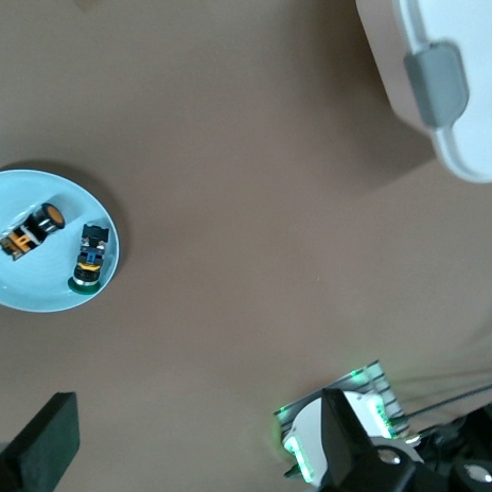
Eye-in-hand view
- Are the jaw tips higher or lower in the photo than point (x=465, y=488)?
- In the photo, the jaw tips appear higher than point (x=465, y=488).
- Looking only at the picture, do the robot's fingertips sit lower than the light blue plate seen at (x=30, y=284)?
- Yes.
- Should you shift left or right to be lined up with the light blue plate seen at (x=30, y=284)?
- Easy: left.
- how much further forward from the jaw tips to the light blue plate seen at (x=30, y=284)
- 35 centimeters from the fingertips.
